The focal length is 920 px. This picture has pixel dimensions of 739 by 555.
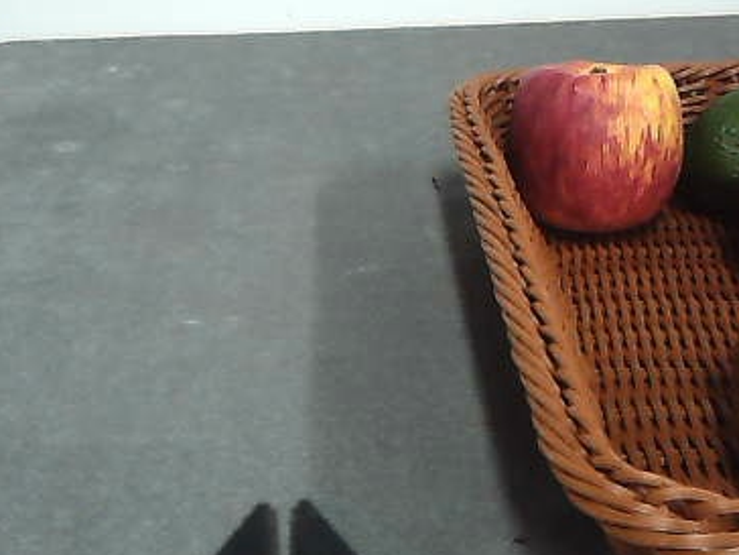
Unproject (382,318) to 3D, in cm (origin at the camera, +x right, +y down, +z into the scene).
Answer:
(0.5, 1.6, 37.4)

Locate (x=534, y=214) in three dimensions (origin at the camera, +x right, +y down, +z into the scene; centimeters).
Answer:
(7.0, -2.7, 40.2)

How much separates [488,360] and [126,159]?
259 mm

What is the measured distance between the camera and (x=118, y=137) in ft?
1.77

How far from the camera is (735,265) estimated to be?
15.30 inches

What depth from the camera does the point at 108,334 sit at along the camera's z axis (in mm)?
362

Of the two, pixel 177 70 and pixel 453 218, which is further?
pixel 177 70

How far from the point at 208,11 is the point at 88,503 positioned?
496mm

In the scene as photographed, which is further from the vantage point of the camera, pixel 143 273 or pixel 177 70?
pixel 177 70

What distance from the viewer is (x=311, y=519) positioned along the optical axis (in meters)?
0.12

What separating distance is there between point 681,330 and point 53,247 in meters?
0.27

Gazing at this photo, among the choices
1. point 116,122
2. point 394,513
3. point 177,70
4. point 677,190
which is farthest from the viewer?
point 177,70

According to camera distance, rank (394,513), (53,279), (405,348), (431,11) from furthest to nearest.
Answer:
1. (431,11)
2. (53,279)
3. (405,348)
4. (394,513)

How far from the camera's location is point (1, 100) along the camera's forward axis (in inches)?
23.83

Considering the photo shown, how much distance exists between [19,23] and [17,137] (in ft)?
0.62

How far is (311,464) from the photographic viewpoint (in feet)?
0.98

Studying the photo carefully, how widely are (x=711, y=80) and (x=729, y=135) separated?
0.05m

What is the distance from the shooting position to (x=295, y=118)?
56.4 centimetres

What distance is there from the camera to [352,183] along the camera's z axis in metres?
0.48

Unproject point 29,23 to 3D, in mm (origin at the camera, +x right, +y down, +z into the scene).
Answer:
(-258, -193, 690)

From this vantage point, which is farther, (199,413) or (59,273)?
(59,273)

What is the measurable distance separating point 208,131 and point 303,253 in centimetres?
16.4

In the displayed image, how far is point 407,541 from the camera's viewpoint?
273 mm
